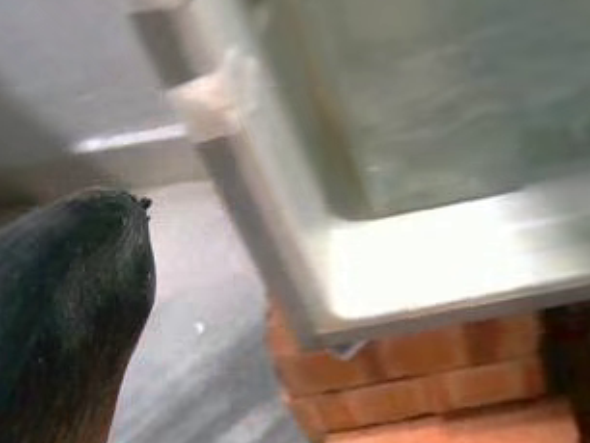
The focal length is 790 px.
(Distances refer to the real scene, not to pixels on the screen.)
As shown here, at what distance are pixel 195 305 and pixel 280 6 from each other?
1.681ft

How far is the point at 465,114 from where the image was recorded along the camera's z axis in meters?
0.510

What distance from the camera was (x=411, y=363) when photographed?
0.606m

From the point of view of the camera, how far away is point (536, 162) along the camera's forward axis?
543mm

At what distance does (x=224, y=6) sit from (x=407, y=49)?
127mm

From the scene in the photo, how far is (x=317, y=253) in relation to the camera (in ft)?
1.714

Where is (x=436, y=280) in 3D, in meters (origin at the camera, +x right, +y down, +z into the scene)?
(0.098, 0.040, 0.535)

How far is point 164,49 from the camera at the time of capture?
1.209ft

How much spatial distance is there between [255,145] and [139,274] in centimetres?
33.2

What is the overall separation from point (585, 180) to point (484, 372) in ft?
0.577

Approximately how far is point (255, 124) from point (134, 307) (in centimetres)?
33.9

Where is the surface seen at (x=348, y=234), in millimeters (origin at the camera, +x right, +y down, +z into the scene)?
(39, 9, 569)

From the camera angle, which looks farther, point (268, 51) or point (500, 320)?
point (500, 320)

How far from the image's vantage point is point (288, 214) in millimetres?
472

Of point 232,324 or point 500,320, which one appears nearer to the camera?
point 500,320

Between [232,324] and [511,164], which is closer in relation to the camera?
[511,164]

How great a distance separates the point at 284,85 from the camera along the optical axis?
0.481 m

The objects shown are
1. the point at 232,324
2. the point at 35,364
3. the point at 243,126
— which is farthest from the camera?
the point at 232,324

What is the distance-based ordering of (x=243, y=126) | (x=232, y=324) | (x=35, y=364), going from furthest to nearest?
1. (x=232, y=324)
2. (x=243, y=126)
3. (x=35, y=364)

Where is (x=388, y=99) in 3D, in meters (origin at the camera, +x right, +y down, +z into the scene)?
(0.061, -0.080, 0.501)

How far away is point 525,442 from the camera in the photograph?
625 millimetres

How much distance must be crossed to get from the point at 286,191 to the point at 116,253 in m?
0.385

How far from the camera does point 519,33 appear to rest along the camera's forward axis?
0.463m
